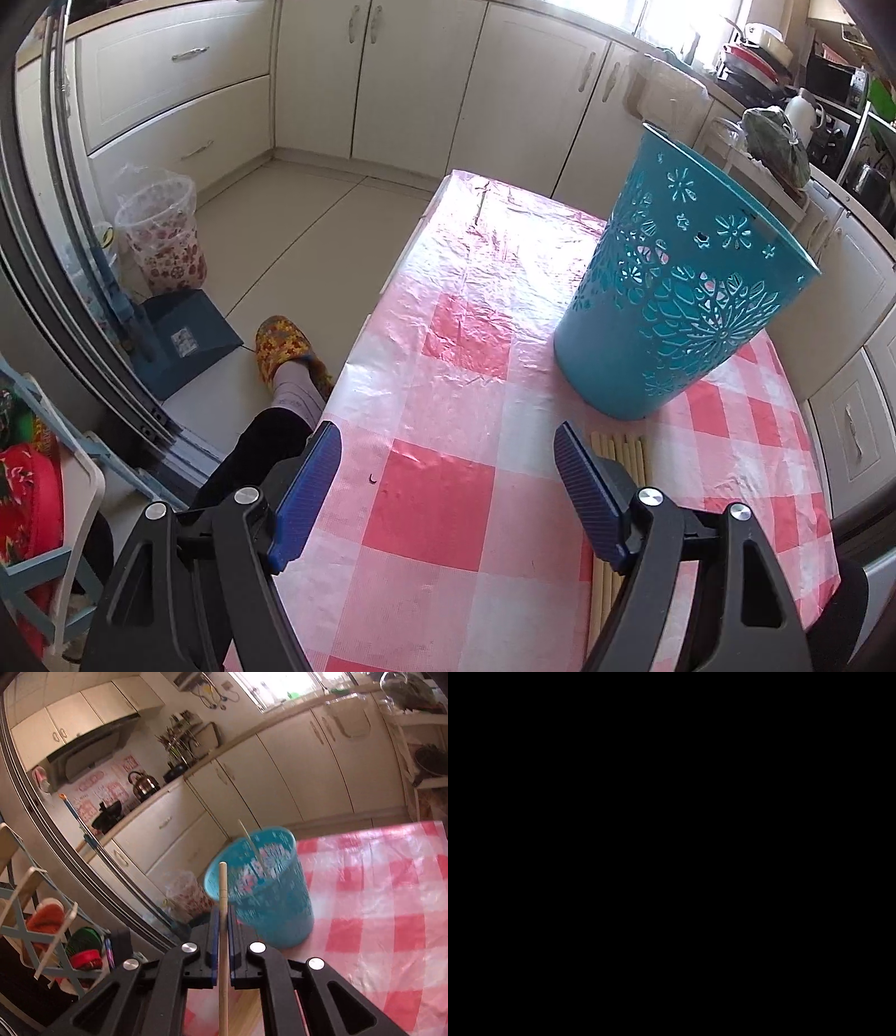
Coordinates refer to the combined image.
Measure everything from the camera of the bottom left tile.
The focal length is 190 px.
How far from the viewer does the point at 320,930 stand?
0.829 feet

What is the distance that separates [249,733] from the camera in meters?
0.96

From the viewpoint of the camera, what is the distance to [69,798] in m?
1.21

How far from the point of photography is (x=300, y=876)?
0.21m

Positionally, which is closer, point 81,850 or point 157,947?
point 157,947

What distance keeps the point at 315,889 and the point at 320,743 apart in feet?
2.89

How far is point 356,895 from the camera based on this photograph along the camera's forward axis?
0.25 metres

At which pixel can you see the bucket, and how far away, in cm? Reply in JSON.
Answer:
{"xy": [260, 890], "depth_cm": 19.2}

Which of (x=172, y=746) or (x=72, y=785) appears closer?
(x=72, y=785)

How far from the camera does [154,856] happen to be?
1230 mm

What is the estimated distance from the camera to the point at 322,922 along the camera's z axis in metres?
0.26

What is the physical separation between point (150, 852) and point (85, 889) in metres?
0.72

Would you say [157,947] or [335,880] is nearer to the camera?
[335,880]

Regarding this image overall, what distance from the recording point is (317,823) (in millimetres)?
1161

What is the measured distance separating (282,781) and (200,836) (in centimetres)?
78.5

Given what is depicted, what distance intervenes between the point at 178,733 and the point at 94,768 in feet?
3.01

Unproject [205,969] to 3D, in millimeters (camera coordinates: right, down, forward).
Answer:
(-7, 45, 63)

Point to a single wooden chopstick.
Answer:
(222, 936)

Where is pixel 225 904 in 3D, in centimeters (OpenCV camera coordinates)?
(0.1, 3.5, 12.5)
